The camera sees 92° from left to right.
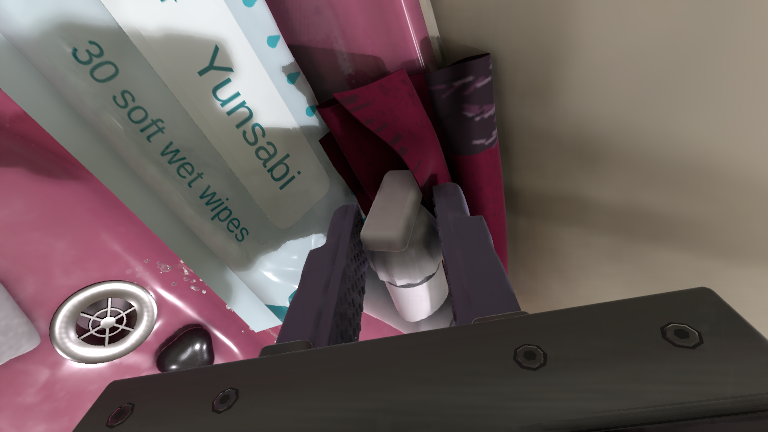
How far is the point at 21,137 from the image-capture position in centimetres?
19.6

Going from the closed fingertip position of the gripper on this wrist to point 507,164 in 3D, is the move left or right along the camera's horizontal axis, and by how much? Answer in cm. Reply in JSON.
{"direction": "right", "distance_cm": 4.6}

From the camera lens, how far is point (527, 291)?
211 mm

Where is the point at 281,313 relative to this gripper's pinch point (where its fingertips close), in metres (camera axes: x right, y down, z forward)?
(-0.051, 0.043, 0.011)

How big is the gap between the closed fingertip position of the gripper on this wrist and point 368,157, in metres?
0.03

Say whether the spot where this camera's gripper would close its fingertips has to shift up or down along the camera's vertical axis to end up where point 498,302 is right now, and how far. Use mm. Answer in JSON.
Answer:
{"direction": "down", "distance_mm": 20}

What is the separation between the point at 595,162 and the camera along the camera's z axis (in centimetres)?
13.0

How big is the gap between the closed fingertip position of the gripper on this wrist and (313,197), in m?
0.04

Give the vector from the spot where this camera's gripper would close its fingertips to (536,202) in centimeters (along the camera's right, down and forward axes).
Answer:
(5.9, -0.5, 0.8)

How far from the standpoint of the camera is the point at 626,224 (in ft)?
0.45

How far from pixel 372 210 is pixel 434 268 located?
0.104 feet

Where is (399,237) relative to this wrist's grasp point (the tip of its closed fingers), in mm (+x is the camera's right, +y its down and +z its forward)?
(-2, 7, -33)

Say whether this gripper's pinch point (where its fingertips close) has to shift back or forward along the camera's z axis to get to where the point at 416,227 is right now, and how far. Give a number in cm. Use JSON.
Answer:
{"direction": "back", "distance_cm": 2.3}

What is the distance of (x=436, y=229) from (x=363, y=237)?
2.8 cm

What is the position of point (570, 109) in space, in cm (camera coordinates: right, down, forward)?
(6.2, -3.5, 12.3)

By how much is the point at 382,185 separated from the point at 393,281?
3.6 cm

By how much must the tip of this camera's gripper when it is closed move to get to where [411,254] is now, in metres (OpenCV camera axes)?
(0.003, 0.014, -0.025)

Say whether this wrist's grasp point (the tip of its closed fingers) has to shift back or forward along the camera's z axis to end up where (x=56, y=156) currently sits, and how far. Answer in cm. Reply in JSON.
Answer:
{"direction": "forward", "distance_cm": 5.7}

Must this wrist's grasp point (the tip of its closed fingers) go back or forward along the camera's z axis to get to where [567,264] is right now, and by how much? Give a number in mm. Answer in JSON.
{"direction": "forward", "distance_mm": 22}

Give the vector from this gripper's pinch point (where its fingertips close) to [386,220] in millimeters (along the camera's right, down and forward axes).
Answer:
(-6, 2, -28)
